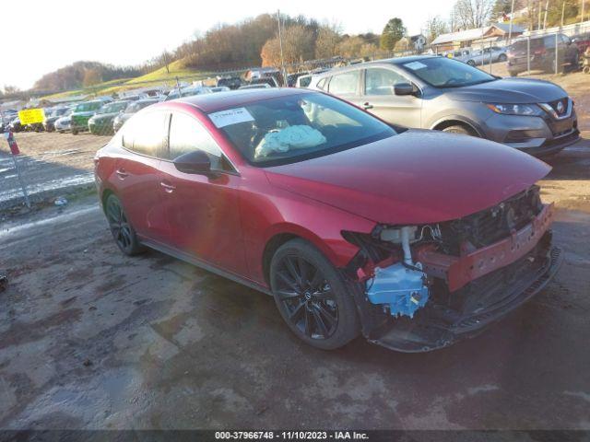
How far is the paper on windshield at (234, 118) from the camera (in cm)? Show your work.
Edges: (212, 121), (250, 113)
Real span ~ 31.9 cm
Apparent span = sqrt((250 - 212)**2 + (121 - 113)**2) = 39 px
Focal length ~ 470 px
Distance = focal length * real span / apparent span = 470 * 31.9 / 39 = 384.4 cm
